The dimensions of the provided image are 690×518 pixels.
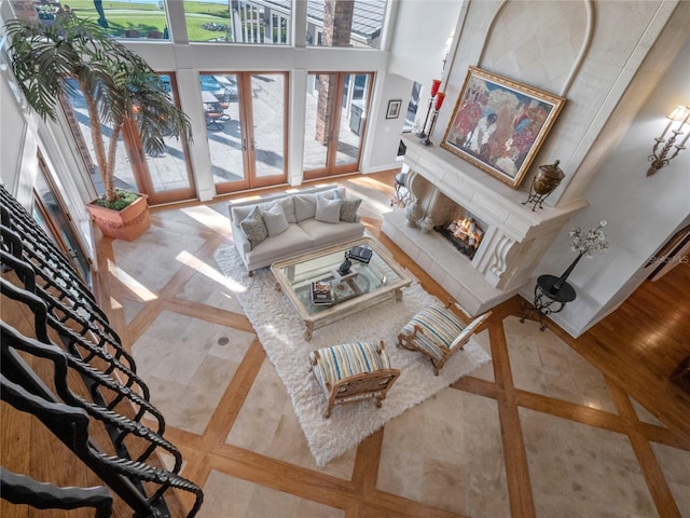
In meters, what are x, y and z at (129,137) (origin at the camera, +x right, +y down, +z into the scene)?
(-3.07, -1.73, 4.93)

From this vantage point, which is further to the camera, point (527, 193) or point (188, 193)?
point (188, 193)

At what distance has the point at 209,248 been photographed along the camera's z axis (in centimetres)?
489

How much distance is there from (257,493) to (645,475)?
3.46 metres

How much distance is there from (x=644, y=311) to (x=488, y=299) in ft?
7.94

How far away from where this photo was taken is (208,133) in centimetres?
552

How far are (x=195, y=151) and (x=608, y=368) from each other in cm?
631

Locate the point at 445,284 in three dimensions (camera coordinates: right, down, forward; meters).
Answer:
(1.40, 0.35, 4.78)

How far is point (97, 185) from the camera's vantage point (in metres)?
5.12

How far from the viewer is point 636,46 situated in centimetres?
285

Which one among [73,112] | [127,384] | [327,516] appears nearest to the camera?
[127,384]

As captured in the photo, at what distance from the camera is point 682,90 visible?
3.09 meters

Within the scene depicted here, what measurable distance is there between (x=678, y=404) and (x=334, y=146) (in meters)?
6.16

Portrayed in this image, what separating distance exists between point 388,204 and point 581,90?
3.55 meters

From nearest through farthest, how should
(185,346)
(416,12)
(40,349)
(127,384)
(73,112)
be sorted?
1. (40,349)
2. (127,384)
3. (185,346)
4. (73,112)
5. (416,12)

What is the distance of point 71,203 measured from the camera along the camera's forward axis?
4227 mm

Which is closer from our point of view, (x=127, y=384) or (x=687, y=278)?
(x=127, y=384)

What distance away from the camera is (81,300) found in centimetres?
131

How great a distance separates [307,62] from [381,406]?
16.5 feet

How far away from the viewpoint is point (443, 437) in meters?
3.22

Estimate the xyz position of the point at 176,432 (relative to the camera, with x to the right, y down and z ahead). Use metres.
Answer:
(-1.46, 1.50, 2.99)

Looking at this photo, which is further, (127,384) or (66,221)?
(66,221)

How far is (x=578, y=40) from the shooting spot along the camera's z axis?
3213mm
